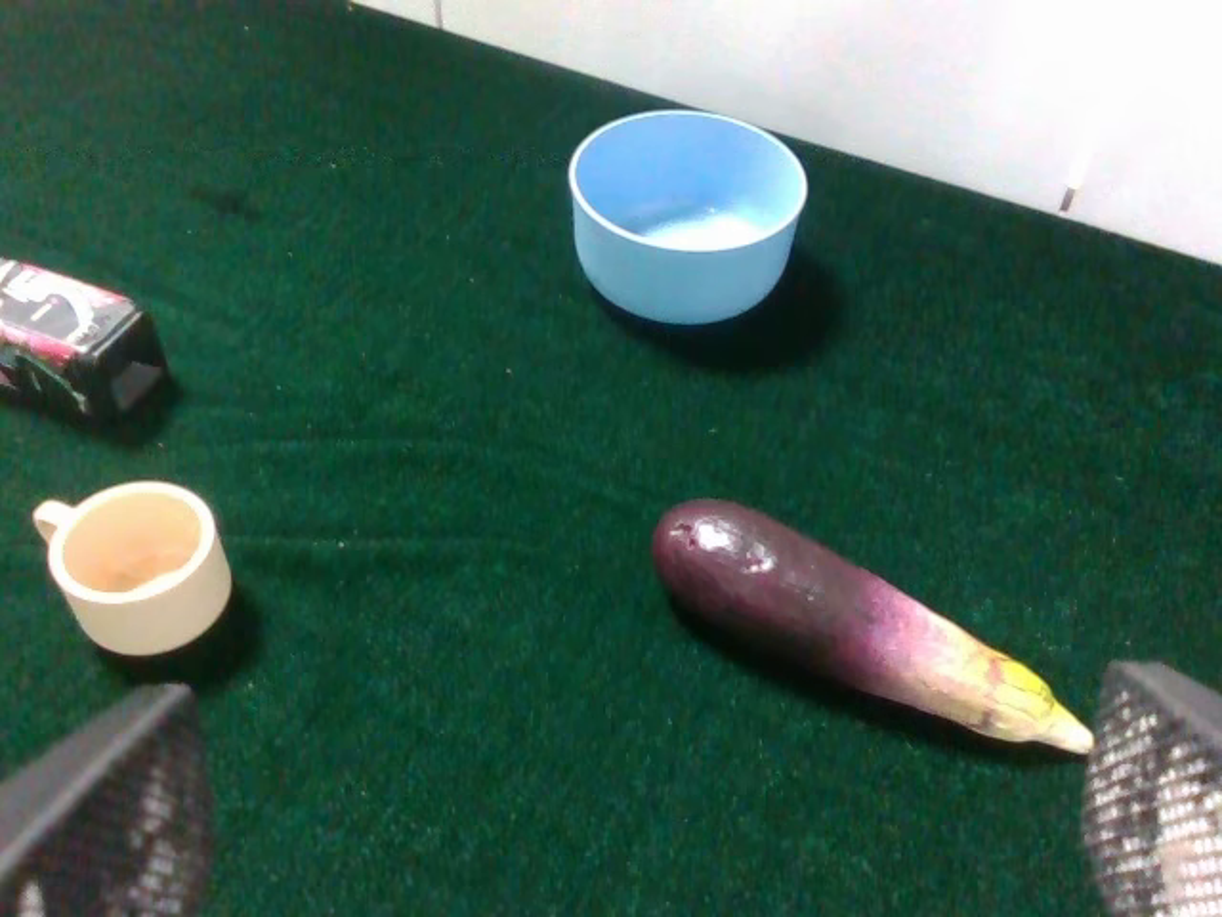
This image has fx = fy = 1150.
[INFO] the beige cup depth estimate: 45 cm.
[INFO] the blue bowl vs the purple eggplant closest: The purple eggplant.
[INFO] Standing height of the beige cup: 4 cm.
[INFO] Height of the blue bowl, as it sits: 5 cm.
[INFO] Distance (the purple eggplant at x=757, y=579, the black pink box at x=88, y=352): 29 cm.
